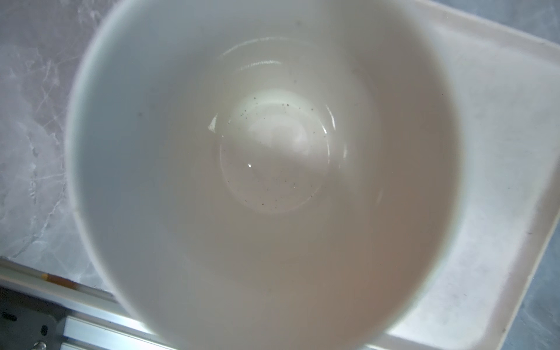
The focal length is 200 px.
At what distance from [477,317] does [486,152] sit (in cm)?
14.7

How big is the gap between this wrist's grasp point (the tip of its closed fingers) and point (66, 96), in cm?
22.7

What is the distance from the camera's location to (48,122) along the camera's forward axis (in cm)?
17.6

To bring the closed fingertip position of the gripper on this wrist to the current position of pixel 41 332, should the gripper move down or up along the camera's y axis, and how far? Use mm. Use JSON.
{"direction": "down", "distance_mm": 97}

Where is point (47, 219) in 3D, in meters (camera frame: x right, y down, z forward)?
(-0.213, 0.044, 0.185)

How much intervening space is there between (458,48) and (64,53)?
33.2 centimetres

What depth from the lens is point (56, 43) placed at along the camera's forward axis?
0.168 metres

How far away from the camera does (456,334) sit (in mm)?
189

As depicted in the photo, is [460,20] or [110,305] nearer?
[460,20]

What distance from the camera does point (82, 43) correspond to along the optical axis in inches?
6.61

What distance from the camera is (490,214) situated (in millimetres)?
176

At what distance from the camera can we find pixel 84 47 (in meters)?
0.168

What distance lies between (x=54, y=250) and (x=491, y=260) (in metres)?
0.410

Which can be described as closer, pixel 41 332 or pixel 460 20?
pixel 460 20

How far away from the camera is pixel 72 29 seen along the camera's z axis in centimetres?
16.7

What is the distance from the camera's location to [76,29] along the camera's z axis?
16.7 cm

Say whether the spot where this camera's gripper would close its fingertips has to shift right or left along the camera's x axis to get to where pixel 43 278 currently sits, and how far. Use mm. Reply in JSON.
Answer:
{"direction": "left", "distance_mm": 229}

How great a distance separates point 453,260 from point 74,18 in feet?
1.277

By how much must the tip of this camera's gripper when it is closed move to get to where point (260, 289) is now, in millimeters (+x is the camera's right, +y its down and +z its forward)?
(-5, 5, 3)

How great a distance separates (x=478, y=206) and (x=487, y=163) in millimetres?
37

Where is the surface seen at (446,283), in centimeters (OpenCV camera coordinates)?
(16.2, 10.0, 18.3)

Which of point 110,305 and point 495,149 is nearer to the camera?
point 495,149

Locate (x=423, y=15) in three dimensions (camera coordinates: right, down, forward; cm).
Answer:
(11.9, -11.3, 15.5)

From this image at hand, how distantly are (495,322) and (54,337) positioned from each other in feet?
1.383

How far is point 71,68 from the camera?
170mm
